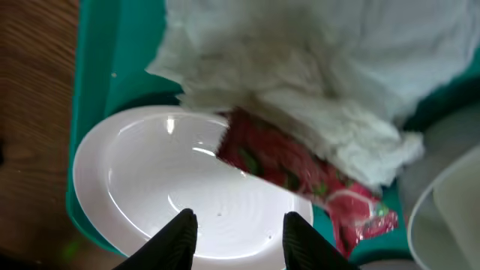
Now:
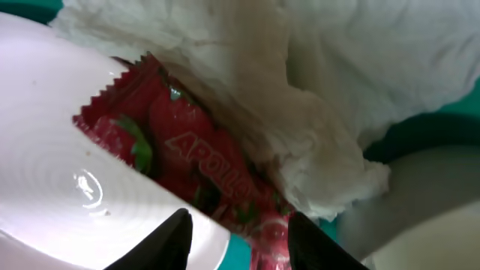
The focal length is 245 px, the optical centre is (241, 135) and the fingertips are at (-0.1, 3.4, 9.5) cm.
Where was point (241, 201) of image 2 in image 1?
[314, 181]
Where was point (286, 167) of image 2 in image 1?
[340, 152]
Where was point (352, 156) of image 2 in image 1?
[388, 132]
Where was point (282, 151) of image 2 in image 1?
[334, 142]
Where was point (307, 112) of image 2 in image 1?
[345, 112]
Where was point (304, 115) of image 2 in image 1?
[343, 115]
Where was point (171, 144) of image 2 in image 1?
[264, 155]
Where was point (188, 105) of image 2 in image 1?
[266, 128]
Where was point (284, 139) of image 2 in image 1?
[334, 134]
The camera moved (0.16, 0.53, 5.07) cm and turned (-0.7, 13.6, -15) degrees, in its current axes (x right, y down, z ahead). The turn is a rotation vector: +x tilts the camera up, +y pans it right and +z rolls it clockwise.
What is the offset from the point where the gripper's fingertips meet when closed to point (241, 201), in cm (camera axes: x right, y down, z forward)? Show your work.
Match in image 1: (314, 181)
Lens distortion: small
Without the rotation = (314, 181) rotated by (0.7, -13.6, 15) degrees = (241, 186)
Parallax in y = 186 − 201 = -15 px
Pixels from centre = 186 − 135 = 51 px
Depth = (focal length × move down − pixels from centre × move ahead) ÷ parallax = (245 × 0.53 − 51 × 5.07) ÷ (-15) = (129.85 − 258.57) ÷ (-15) = -128.72 ÷ (-15) = 8.6 cm
Right of the camera = (x − centre x) × depth ÷ focal length = (241 − 241) × 8.6 ÷ 245 = 0.0 cm
Down from the camera = (y − centre y) × depth ÷ focal length = (201 − 135) × 8.6 ÷ 245 = 2.3 cm
Offset = (right, down, depth) − fingertips = (0.0, 2.3, 8.6) − (-0.1, 3.4, 9.5) = (0.1, -1.1, -0.9) cm
If I closed now, would that point be between the fingertips? maybe
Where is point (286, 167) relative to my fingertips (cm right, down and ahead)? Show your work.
Match in image 1: (340, 152)
Lens distortion: small, but there's too little parallax to triangulate reliably
Estimated depth ≈ 9.2 cm
Right of the camera = (x − centre x) × depth ÷ focal length = (286 − 241) × 9.2 ÷ 245 = 1.7 cm
Down from the camera = (y − centre y) × depth ÷ focal length = (167 − 135) × 9.2 ÷ 245 = 1.2 cm
Offset = (right, down, depth) − fingertips = (1.7, 1.2, 9.2) − (-0.1, 3.4, 9.5) = (1.8, -2.2, -0.3) cm
If I closed now, would that point be between the fingertips? no
